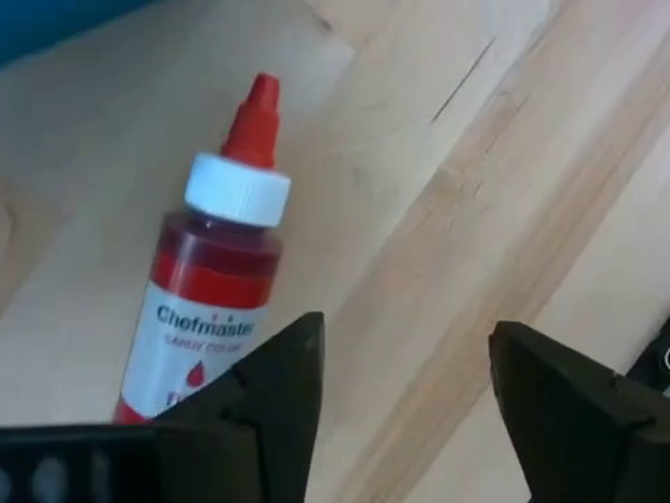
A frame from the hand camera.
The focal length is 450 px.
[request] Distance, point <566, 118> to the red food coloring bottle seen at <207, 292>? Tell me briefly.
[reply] approx 14.3 centimetres
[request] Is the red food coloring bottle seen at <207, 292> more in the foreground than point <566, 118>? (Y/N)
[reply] Y
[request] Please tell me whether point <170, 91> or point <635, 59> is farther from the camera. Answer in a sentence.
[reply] Point <635, 59> is more distant.
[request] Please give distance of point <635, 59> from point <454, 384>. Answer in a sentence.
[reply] I get 14.9 centimetres.
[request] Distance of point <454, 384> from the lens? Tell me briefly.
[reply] 19.0 centimetres.
